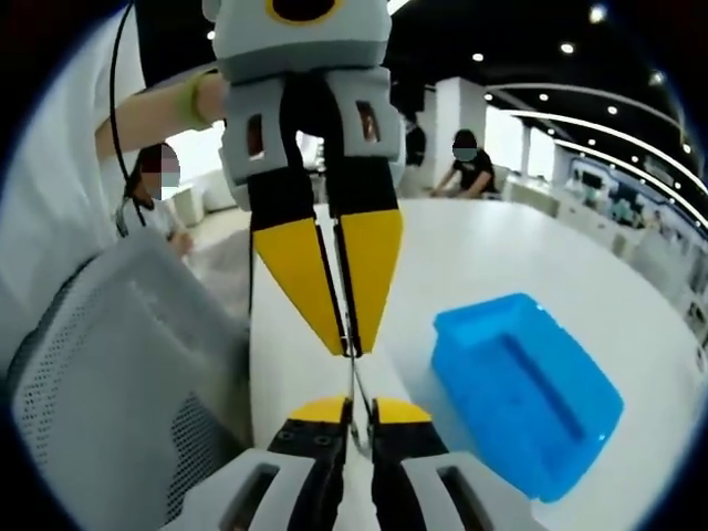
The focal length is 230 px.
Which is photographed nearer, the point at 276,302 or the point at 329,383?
the point at 329,383

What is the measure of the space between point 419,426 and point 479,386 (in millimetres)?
83

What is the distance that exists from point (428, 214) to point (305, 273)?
59.8cm

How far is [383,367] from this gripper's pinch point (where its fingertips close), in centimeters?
7.8

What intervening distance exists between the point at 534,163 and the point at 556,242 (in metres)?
5.372

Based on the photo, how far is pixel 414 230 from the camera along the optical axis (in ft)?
1.601

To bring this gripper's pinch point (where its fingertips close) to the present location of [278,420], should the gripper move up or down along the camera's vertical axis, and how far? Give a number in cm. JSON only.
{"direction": "down", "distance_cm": 4.6}

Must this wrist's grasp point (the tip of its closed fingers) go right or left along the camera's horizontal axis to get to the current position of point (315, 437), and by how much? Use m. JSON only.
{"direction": "left", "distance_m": 0.018}

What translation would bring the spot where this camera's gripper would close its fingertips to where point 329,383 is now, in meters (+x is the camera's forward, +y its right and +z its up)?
(0.060, -0.028, -0.024)

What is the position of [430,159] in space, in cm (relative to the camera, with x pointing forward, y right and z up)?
(368.4, 133.6, 221.9)

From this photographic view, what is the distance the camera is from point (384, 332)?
23.8 cm

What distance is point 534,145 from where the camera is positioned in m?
3.460

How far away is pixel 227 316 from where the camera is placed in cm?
21.6

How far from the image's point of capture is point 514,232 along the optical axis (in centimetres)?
52.5

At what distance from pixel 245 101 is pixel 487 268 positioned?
39.5 centimetres

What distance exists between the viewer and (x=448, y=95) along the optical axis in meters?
2.665

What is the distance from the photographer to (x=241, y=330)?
0.743 feet

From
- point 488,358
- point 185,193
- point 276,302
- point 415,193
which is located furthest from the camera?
point 185,193

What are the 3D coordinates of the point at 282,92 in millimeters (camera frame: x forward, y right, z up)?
(69, -31, 78)

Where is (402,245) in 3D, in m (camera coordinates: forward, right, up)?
(0.424, 0.083, 0.069)

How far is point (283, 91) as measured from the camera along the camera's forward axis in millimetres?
69

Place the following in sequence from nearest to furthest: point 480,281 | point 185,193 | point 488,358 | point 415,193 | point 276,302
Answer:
1. point 488,358
2. point 276,302
3. point 480,281
4. point 415,193
5. point 185,193

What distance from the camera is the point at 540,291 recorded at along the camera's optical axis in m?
0.295

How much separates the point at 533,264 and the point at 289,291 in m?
0.478

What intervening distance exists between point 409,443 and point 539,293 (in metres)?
0.357

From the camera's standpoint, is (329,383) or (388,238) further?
(329,383)

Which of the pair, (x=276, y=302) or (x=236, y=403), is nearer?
(x=236, y=403)
